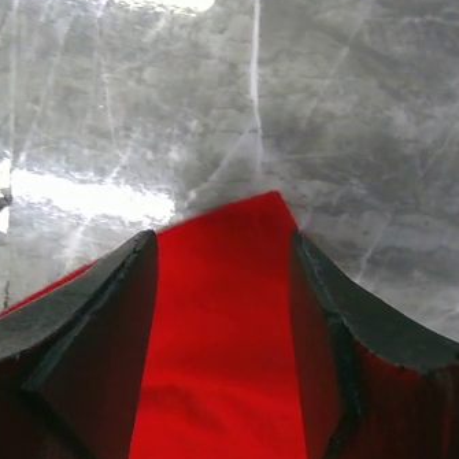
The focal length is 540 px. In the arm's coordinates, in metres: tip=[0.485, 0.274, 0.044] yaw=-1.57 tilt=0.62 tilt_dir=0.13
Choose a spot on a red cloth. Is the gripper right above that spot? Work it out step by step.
Red cloth: at (218, 443)
Spot straight below the gripper: (230, 217)
Error right in the image ~ -0.005 m
Error up in the image ~ -0.088 m
Image right, in the arm's axes = (cos(yaw), sin(yaw)) = (cos(-1.57), sin(-1.57)) = (0.001, -1.000)
Image up, in the arm's axes = (-sin(yaw), cos(yaw)) = (1.000, 0.001)
Move = error right * image right + error up * image up = -0.005 * (0.001, -1.000) + (-0.088) * (1.000, 0.001) = (-0.088, 0.005) m
Goal = tip + move = (0.485, 0.274) + (-0.088, 0.005) = (0.397, 0.279) m
Distance to move = sqrt((-0.088)**2 + 0.005**2) = 0.088 m
Lined up (within 0.02 m)? 0.088 >= 0.02, so no
